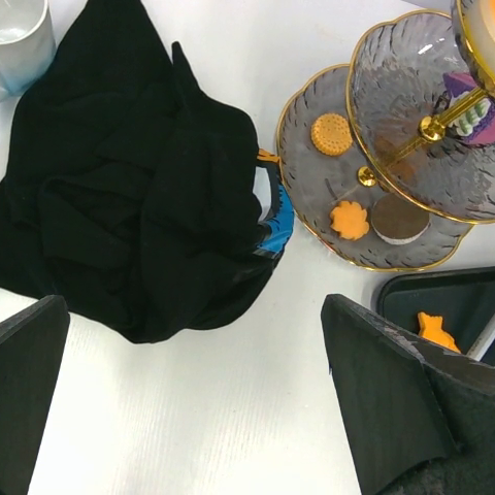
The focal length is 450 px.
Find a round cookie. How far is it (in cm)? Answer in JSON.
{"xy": [330, 131], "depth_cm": 49.3}
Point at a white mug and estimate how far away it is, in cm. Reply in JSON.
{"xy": [2, 28], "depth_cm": 42.4}
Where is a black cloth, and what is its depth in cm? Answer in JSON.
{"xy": [121, 229], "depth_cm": 39.0}
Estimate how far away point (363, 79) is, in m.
0.362
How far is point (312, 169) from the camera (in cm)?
49.1
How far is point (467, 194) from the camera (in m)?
0.373
